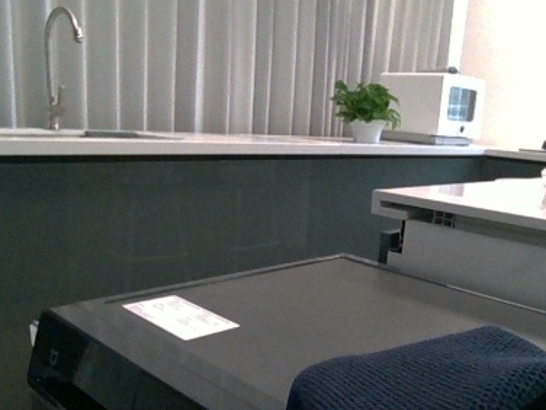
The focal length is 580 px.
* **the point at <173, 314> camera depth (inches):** 26.3
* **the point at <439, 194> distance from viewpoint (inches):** 40.0
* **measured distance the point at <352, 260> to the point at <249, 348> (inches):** 17.2
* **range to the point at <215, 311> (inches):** 27.1
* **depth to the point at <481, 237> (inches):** 35.0
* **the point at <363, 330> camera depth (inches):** 25.6
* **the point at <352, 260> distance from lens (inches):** 38.9
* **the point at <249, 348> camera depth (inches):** 23.0
